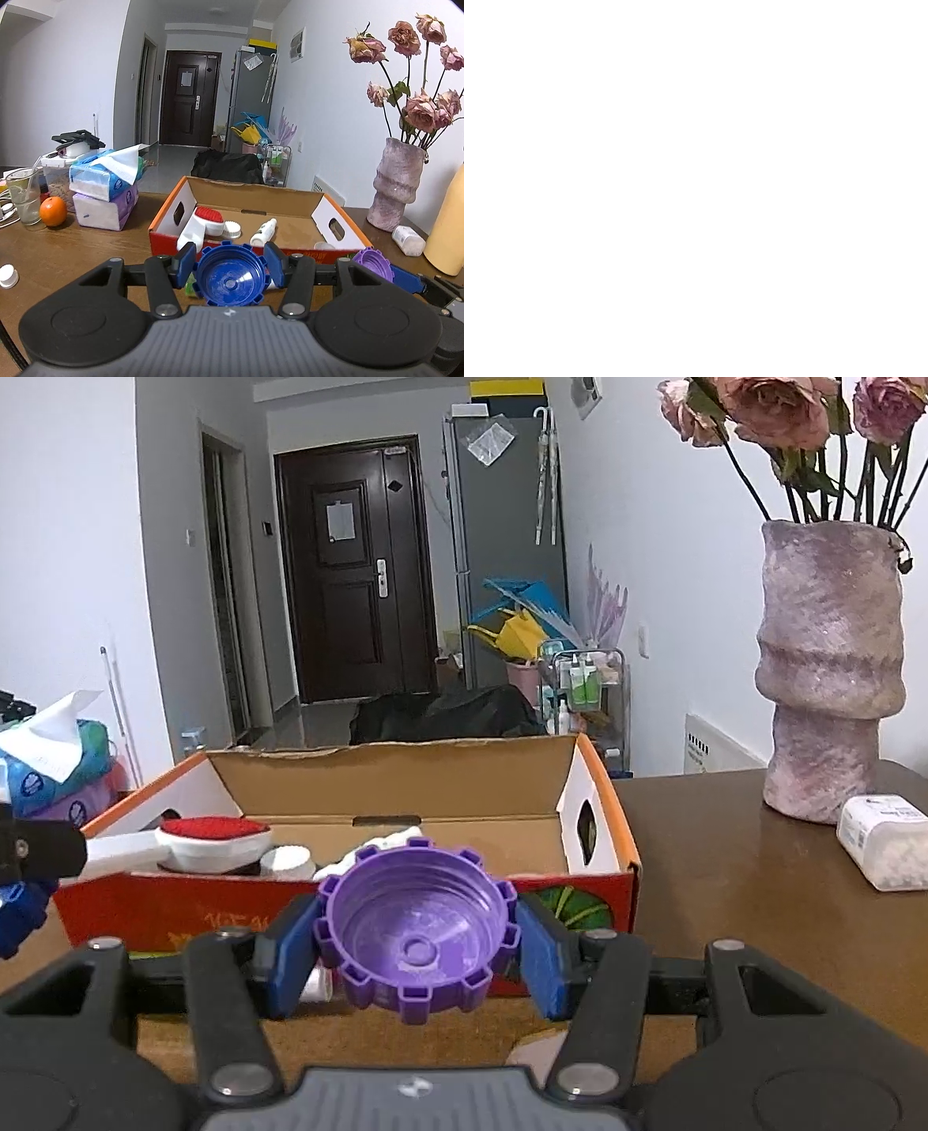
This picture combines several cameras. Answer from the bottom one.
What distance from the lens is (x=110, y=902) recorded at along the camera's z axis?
0.896ft

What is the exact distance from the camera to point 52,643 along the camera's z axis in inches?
93.77

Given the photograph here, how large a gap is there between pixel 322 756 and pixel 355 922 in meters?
0.358

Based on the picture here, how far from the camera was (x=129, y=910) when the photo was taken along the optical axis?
0.274 m

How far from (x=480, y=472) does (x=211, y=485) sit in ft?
6.052

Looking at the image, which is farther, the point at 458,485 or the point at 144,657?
the point at 458,485

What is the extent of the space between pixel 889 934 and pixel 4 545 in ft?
11.378

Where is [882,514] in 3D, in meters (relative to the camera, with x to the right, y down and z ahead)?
(0.330, -0.186, 0.344)

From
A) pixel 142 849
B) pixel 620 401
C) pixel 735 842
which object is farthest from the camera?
pixel 620 401

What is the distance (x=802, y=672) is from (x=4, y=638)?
3336mm

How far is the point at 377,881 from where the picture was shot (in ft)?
0.483

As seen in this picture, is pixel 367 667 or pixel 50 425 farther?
pixel 367 667

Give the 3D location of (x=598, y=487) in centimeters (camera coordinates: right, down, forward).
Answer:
(52.9, -102.5, 207.1)

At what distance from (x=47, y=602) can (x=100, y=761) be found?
8.708 feet

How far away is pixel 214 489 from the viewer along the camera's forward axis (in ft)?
10.973

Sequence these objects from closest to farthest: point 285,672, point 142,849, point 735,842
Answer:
point 142,849 → point 735,842 → point 285,672

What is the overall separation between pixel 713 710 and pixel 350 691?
3824 millimetres

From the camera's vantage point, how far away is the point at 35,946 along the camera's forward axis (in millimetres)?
306

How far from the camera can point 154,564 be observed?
8.047ft

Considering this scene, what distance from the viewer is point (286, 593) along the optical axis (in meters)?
4.515

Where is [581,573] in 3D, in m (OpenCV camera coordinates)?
(0.532, -0.809, 2.522)

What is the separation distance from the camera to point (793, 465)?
322 mm

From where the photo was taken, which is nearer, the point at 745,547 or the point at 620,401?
the point at 745,547
